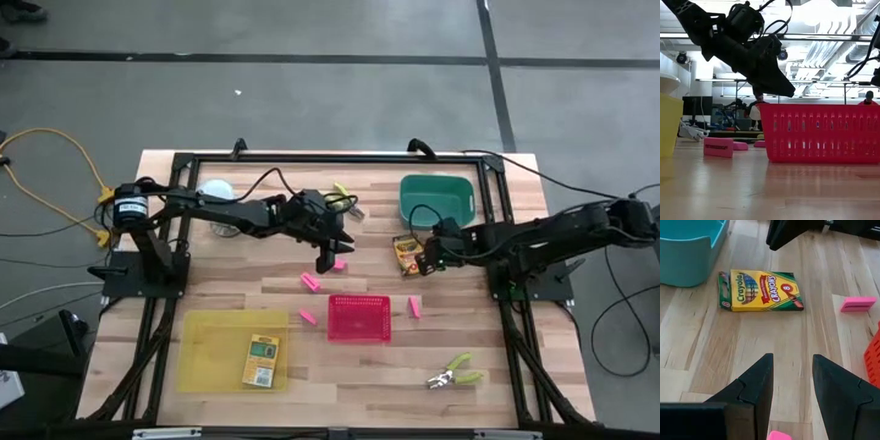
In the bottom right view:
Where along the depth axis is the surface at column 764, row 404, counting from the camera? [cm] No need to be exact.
7 centimetres.

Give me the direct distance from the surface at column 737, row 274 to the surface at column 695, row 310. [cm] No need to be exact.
9 centimetres.

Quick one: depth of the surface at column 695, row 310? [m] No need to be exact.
0.28 metres.

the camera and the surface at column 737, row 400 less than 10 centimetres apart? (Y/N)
Y.

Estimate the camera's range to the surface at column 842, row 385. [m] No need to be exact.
0.07 metres.

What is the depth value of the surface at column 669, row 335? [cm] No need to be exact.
25 centimetres.

